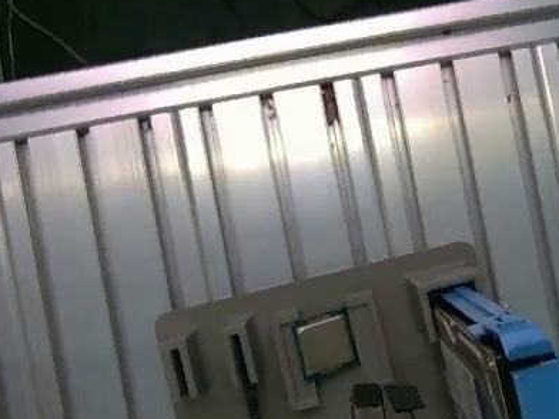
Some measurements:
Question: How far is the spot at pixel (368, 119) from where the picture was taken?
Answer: 363mm.

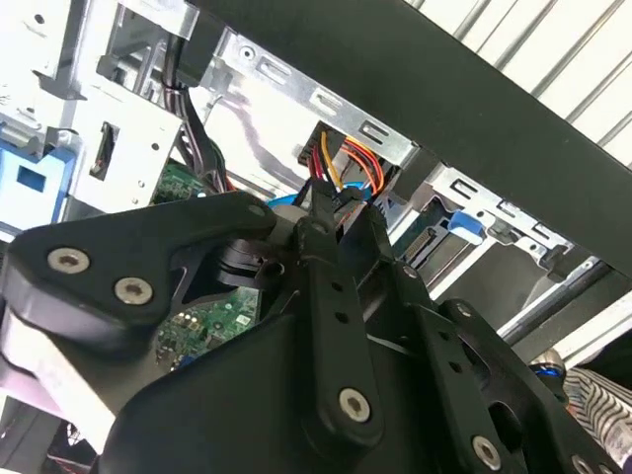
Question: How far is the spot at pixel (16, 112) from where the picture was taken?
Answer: 158mm.

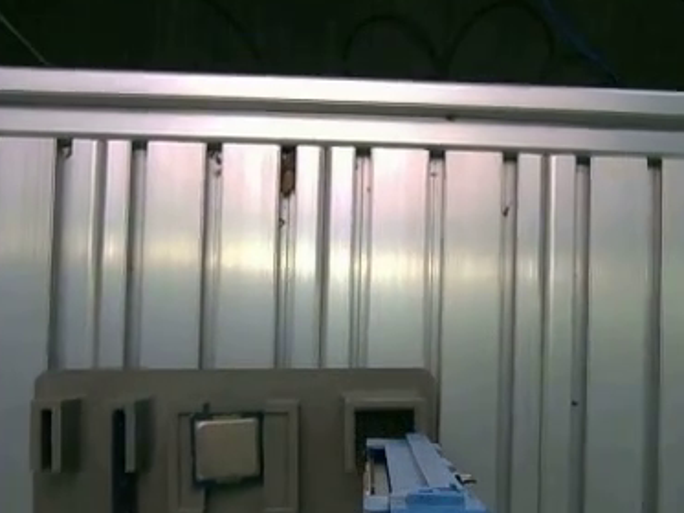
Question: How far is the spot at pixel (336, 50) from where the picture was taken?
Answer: 1281mm.

